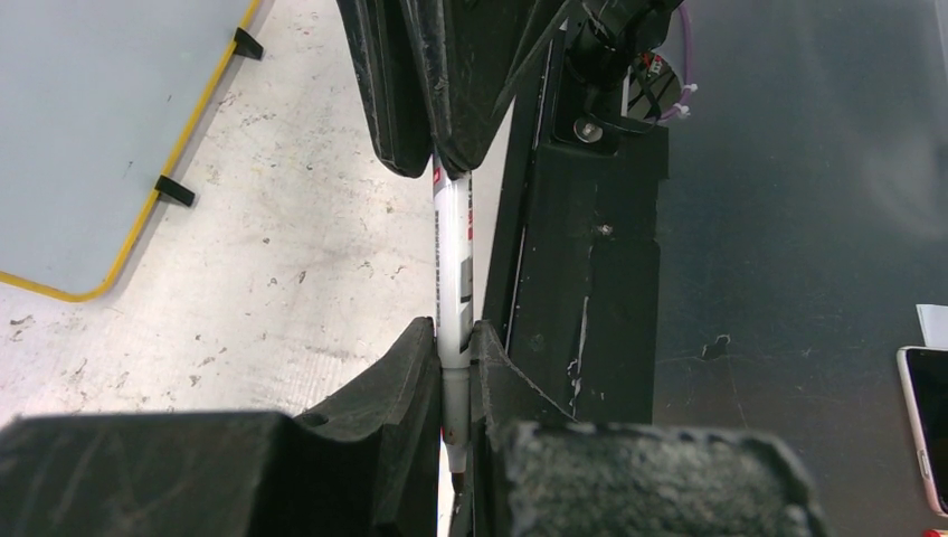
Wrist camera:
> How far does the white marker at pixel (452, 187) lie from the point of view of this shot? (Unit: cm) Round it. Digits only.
12
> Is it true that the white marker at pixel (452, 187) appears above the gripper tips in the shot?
Yes
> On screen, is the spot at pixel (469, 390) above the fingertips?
No
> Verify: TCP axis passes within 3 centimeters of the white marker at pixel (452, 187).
No
